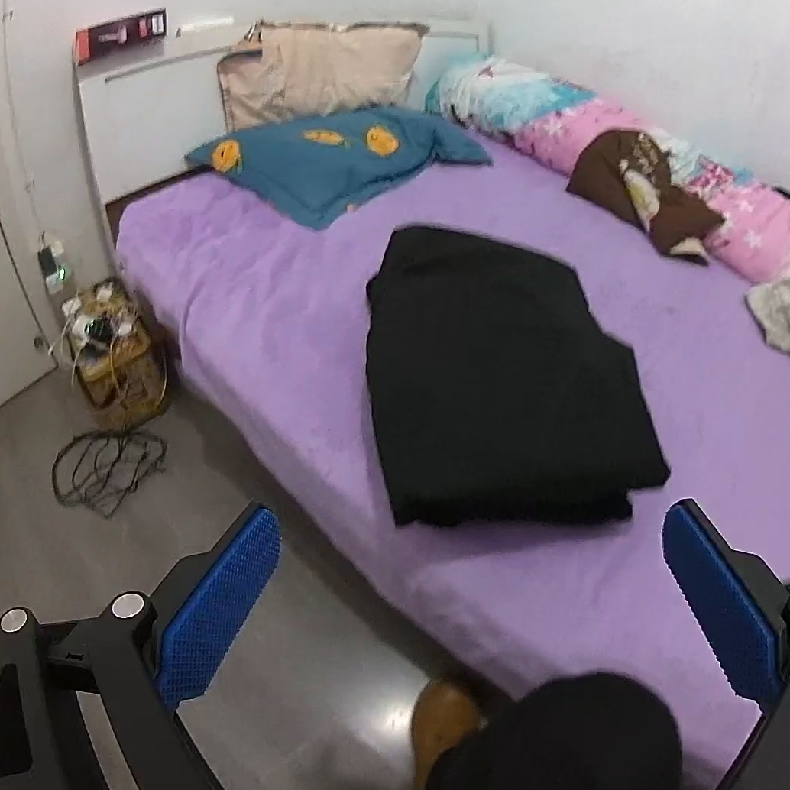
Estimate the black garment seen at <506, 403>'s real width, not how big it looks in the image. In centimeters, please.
31.1
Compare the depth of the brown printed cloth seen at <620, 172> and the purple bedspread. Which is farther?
brown printed cloth
